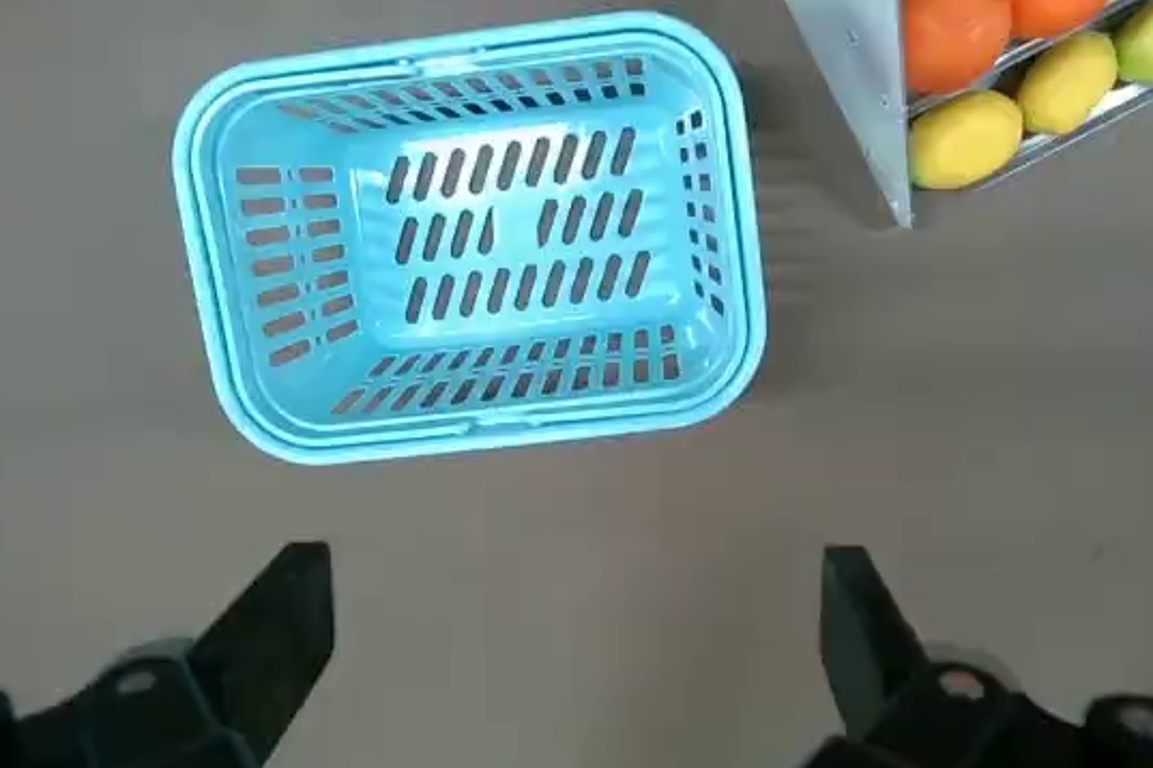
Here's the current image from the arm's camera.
<question>will need to grip the light blue basket, how wide is it</question>
<answer>0.321 m</answer>
<question>What's the distance from my viewpoint to the light blue basket?</question>
<answer>0.458 m</answer>
